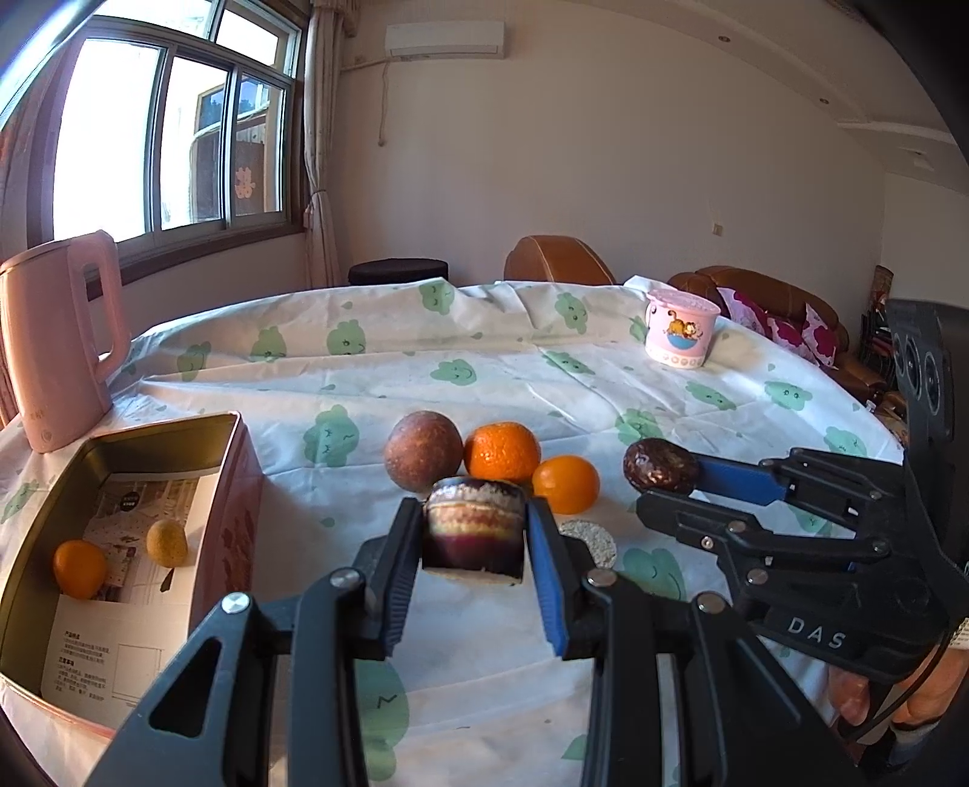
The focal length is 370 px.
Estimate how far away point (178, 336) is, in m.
0.334
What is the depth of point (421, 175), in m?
2.067
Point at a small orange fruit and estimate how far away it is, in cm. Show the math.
Position in the image: (499, 452)
Edge pixels: (465, 445), (540, 456)
Size in the image = sqrt((540 - 465)^2 + (456 - 445)^2) = 76 px
Physical size ≈ 4.3 cm
Depth = focal length * physical size / size in the image = 370 * 4.3 / 76 = 20.9 cm
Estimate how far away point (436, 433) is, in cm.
19.6
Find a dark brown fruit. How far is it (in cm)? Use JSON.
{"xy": [654, 463], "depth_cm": 14.4}
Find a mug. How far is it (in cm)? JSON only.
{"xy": [681, 321], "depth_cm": 38.8}
